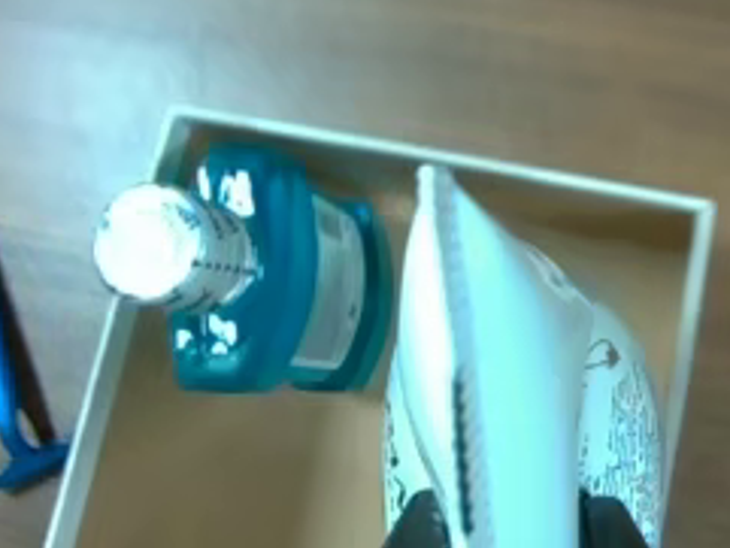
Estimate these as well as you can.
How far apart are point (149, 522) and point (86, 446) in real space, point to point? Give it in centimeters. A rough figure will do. 6 cm.
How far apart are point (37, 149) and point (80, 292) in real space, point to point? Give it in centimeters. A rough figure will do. 7 cm.
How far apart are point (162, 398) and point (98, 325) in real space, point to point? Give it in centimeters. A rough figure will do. 10 cm.
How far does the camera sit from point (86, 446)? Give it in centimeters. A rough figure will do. 34 cm.
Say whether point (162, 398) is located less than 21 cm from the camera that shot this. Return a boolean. False
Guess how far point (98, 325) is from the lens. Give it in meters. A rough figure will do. 0.46 m.
